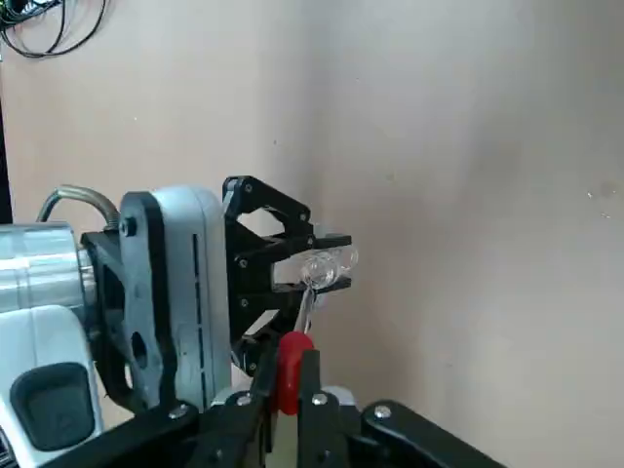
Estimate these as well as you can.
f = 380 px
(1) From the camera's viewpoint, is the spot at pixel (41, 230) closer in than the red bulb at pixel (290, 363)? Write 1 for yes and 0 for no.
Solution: 0
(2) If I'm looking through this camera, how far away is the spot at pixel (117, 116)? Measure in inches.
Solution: 27.7 in
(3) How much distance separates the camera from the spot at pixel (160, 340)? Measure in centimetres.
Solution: 13.9 cm
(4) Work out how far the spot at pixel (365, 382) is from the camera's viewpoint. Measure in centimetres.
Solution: 47.3 cm
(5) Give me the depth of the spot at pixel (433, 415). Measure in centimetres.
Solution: 42.9 cm
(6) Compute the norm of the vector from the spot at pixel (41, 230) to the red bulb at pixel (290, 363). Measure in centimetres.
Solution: 13.1 cm
